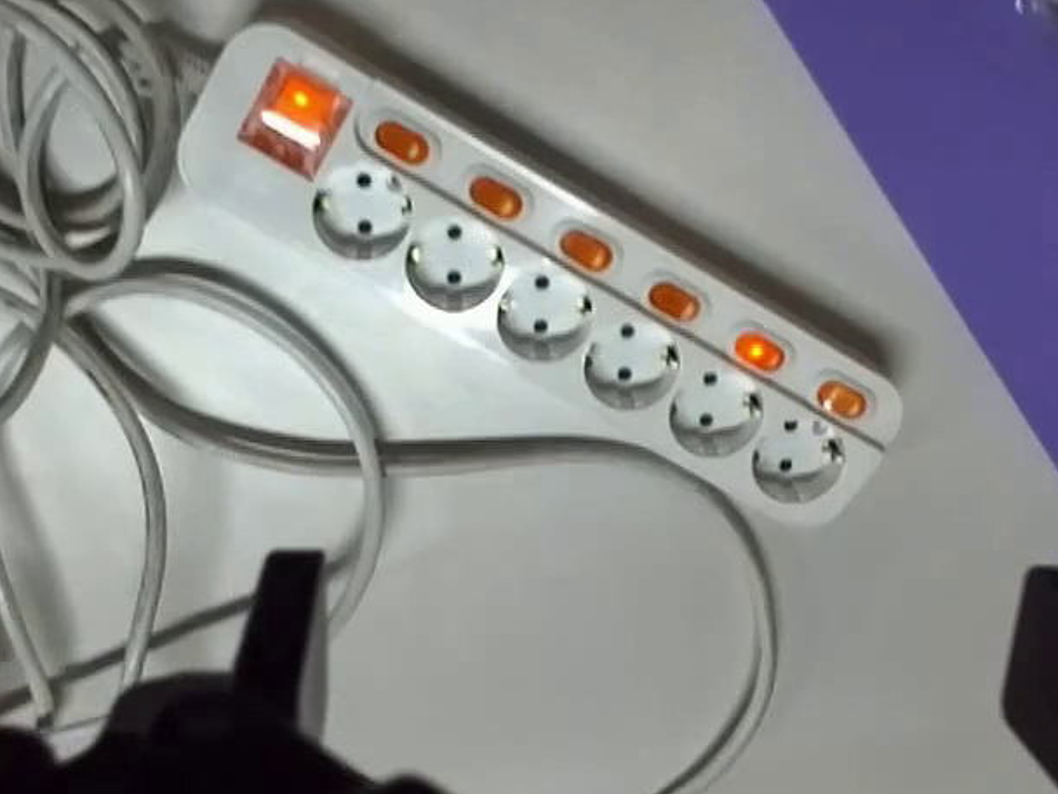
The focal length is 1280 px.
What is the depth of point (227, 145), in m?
0.488
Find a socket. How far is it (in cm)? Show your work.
Pixel: (549, 302)
Opposite edges: (524, 356), (565, 274)
Apparent size = √((565 − 524)² + (356 − 274)²) = 92 px
Real size ≈ 3.8 cm
Distance = focal length × real size ÷ apparent size = 1280 × 3.8 ÷ 92 = 52.9 cm
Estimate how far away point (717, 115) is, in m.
0.520
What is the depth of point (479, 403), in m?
0.572
